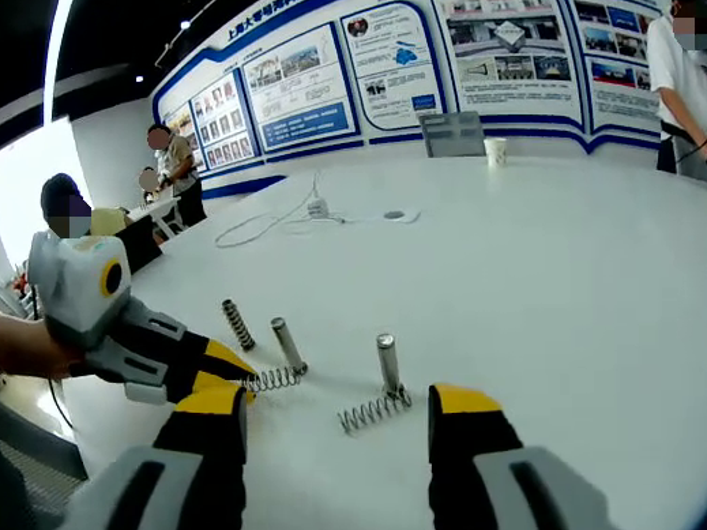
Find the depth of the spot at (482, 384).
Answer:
About 18.7 cm
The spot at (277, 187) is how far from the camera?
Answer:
About 106.5 cm
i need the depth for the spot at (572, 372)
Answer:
About 16.5 cm
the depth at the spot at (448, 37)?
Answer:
About 146.9 cm
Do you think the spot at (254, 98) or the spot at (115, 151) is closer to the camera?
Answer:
The spot at (254, 98)
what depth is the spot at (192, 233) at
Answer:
About 76.0 cm
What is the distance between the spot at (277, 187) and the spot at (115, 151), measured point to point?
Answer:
About 414.8 cm
